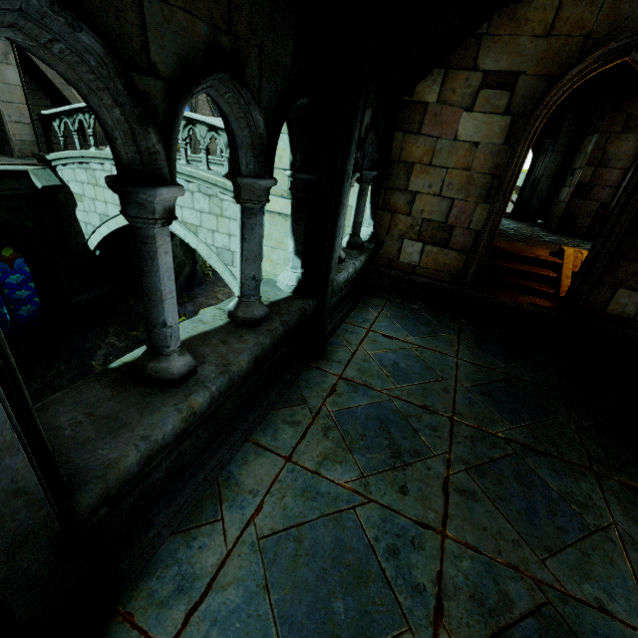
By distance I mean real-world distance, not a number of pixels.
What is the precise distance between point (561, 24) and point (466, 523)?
6.42 meters

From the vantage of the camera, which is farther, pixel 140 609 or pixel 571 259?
pixel 571 259

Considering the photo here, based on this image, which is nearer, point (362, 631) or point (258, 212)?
point (362, 631)

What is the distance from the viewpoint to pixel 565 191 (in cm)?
988

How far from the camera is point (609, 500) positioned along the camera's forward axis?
292 cm

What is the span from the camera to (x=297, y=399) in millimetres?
3549

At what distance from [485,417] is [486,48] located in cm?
538

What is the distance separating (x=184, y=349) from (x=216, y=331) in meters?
0.52

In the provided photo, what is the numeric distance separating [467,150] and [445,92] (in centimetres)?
98

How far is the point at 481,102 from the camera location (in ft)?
16.7

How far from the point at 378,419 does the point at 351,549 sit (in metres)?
1.35

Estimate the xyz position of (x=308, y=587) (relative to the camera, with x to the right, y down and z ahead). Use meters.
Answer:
(-0.07, 1.74, 2.07)

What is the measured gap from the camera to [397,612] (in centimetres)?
201

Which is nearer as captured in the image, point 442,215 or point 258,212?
point 258,212

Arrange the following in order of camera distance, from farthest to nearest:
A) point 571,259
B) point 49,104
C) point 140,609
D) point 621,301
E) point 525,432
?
point 49,104, point 571,259, point 621,301, point 525,432, point 140,609

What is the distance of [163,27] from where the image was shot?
140 centimetres

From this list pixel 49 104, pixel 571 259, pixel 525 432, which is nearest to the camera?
pixel 525 432

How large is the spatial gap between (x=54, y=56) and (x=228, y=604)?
2.83m

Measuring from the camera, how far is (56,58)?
1.16 m

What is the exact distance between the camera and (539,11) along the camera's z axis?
4.46m

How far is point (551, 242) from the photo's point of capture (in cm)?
848

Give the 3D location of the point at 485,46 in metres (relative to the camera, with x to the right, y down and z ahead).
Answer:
(2.52, -4.12, 4.82)

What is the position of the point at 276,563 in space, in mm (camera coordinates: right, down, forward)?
(-287, 1657, 2160)
